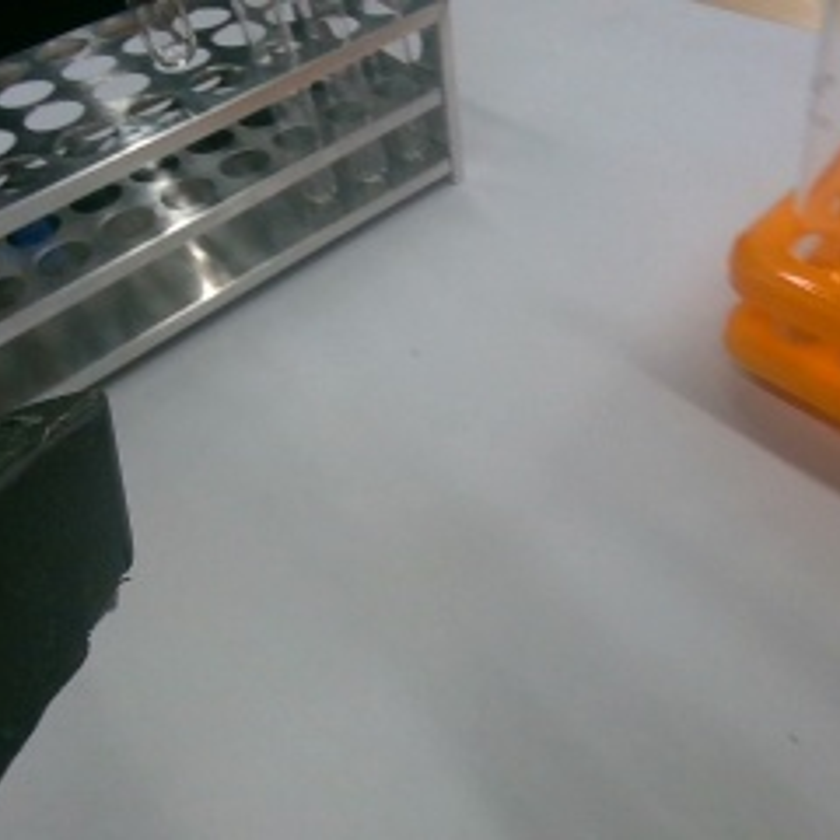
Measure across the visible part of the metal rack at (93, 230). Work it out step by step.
Real size ≈ 11.6 cm
Opposite edges: (24, 55), (142, 354)
Apparent size = sqrt((142 - 24)^2 + (354 - 55)^2) = 321 px
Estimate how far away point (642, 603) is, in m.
0.192
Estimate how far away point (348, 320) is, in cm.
27.2
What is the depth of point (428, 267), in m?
0.287
